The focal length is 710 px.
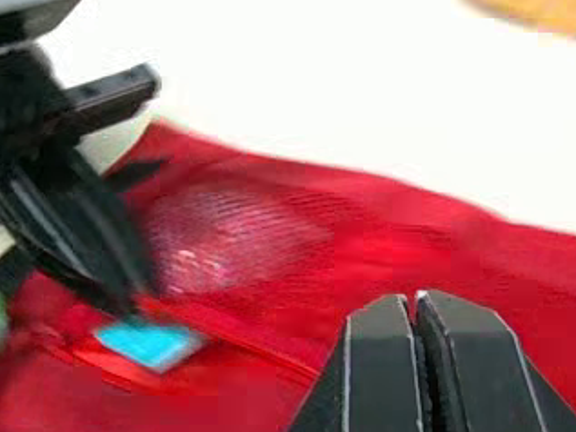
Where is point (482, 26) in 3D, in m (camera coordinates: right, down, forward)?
(0.139, -0.134, 0.508)

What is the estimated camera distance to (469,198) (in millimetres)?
297

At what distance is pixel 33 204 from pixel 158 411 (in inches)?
3.17

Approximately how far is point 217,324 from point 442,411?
0.161m

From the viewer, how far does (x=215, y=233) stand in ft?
0.825

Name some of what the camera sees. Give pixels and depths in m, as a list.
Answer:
- small blue tag (148, 343): 0.223 m

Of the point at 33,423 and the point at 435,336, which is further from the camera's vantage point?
the point at 33,423

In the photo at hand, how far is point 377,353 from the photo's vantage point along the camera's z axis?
73mm

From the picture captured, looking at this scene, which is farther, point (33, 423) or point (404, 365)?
point (33, 423)

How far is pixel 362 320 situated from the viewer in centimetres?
8.0

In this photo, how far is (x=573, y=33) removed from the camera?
482mm

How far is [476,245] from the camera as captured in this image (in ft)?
0.866

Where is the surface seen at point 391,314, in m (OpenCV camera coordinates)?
(0.012, 0.012, 0.082)

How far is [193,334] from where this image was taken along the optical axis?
0.736 feet

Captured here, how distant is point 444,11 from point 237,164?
29.9 centimetres

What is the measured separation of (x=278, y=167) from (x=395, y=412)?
0.238 m

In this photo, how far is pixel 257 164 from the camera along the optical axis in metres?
0.300
